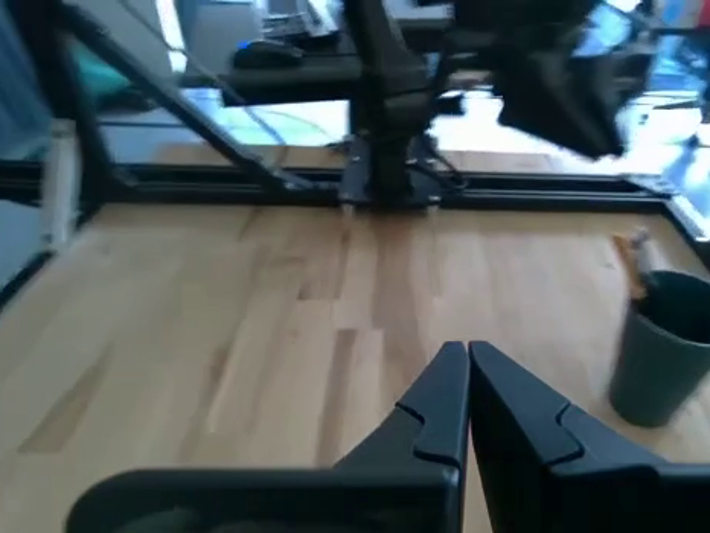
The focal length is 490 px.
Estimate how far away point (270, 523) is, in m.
0.04
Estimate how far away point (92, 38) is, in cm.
50.4
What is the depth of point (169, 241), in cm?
56.1
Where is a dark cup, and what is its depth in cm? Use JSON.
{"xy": [669, 352], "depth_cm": 32.7}
